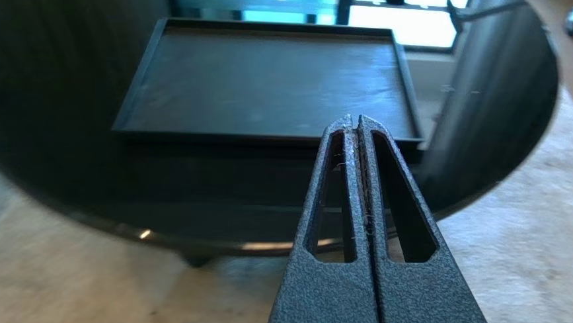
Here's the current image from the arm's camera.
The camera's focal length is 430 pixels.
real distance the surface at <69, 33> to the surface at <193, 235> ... 42.3 cm
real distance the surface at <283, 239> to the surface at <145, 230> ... 13.4 cm
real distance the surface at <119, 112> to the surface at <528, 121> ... 51.6 cm
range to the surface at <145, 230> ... 43.1 cm
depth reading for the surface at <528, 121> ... 54.3 cm
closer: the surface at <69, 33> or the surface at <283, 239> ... The surface at <283, 239>
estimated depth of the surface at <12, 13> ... 69.4 cm
